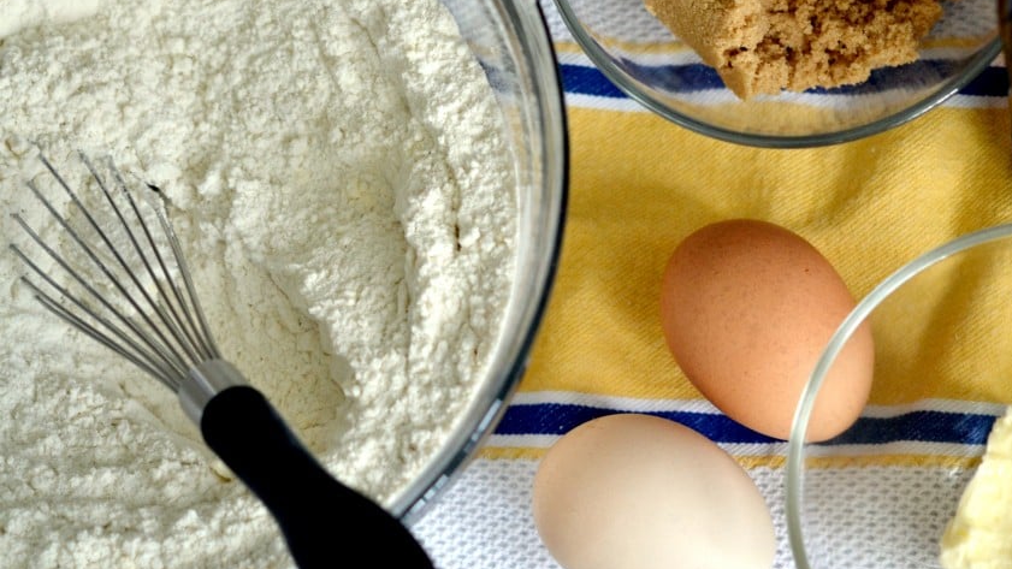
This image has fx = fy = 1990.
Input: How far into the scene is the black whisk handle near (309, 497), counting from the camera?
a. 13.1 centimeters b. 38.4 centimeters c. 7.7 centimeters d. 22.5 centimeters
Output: b. 38.4 centimeters
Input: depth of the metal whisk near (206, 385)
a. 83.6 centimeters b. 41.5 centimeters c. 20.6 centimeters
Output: b. 41.5 centimeters
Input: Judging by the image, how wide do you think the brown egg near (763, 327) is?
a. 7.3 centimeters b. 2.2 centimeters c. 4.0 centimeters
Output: c. 4.0 centimeters
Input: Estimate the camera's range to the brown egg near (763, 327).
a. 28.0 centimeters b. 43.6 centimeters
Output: b. 43.6 centimeters
